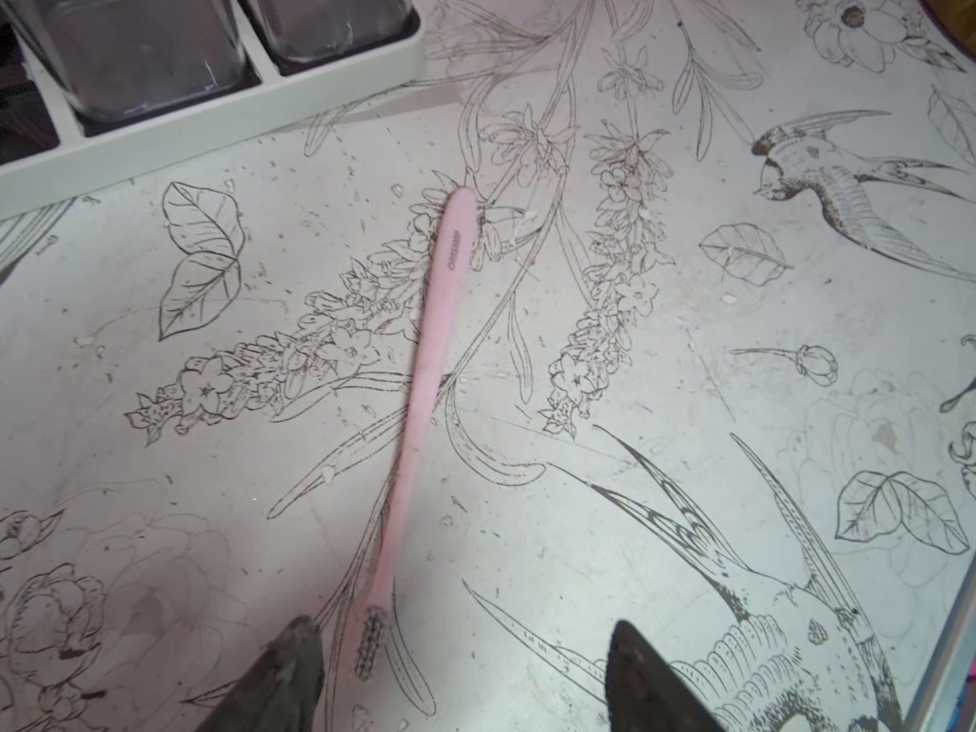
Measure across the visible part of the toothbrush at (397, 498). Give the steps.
True size ≈ 18.5 cm
Edges: (358, 677), (467, 188)
Size in the image = sqrt((467 - 358)^2 + (677 - 188)^2) = 501 px
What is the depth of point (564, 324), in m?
0.201
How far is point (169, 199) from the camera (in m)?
0.187
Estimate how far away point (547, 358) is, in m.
0.195
